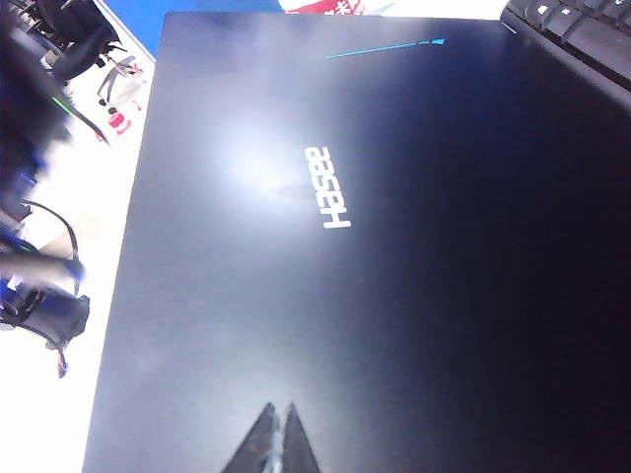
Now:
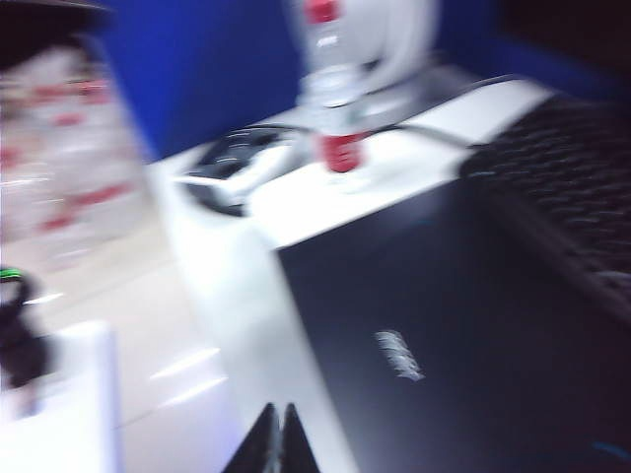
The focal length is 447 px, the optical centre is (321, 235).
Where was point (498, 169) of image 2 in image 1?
out of view
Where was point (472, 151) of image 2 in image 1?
out of view
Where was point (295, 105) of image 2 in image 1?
out of view
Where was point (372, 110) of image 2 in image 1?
out of view
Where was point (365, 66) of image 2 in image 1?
out of view
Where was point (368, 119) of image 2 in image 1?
out of view
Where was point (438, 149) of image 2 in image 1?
out of view
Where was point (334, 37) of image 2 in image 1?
out of view
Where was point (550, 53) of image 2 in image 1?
out of view
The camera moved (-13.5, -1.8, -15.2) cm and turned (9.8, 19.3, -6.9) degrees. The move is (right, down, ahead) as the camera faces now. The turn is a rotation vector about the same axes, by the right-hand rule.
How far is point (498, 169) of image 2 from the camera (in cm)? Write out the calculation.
Same point in image 1: out of view, so can't triangulate
Depth by eye ≈ 52.0 cm
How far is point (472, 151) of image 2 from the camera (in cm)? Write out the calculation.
Same point in image 1: out of view, so can't triangulate
Depth by eye ≈ 55.8 cm
